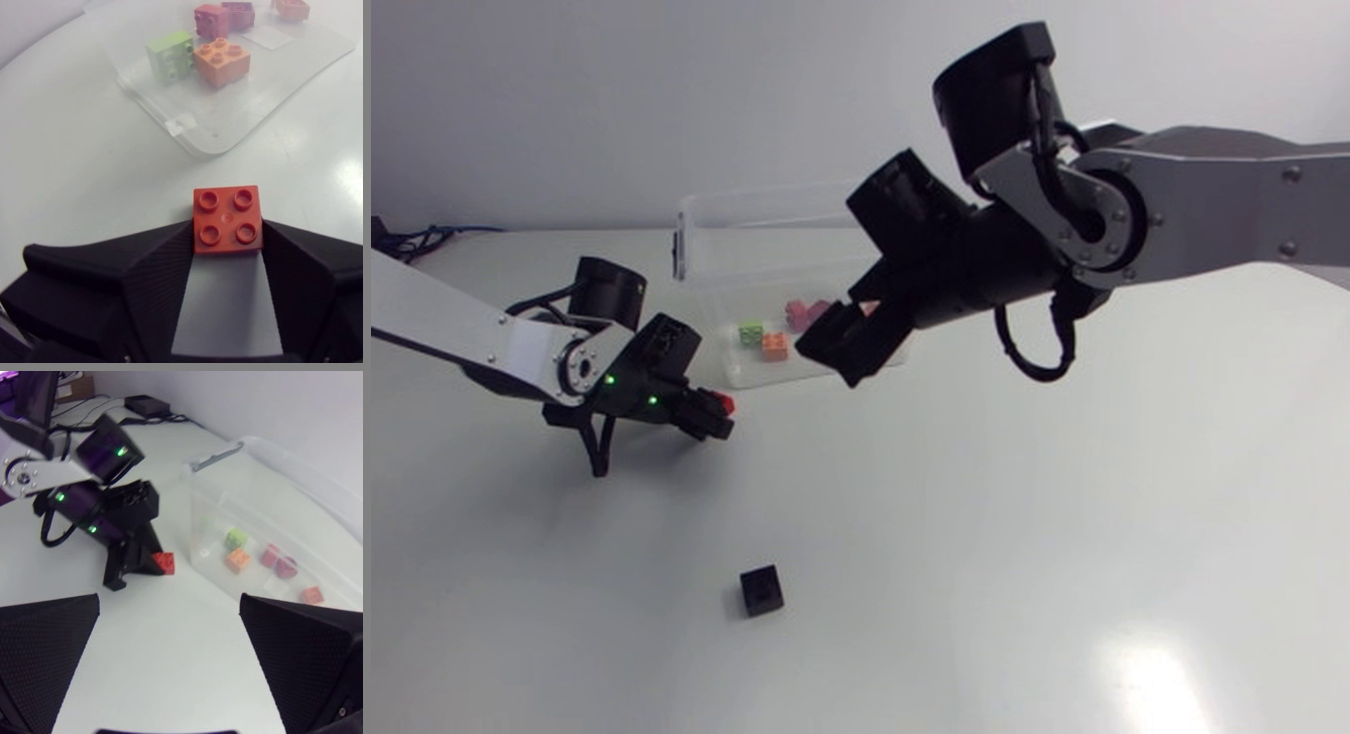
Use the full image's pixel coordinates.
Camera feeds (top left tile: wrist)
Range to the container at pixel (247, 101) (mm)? 152 millimeters
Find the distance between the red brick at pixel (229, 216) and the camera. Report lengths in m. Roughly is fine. 0.10 meters
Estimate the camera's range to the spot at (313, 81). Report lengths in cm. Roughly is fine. 15 centimeters
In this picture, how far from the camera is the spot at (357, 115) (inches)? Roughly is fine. 5 inches
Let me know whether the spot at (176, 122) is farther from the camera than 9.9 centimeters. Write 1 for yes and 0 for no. 1
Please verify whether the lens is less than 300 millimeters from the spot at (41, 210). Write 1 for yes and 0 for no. 1
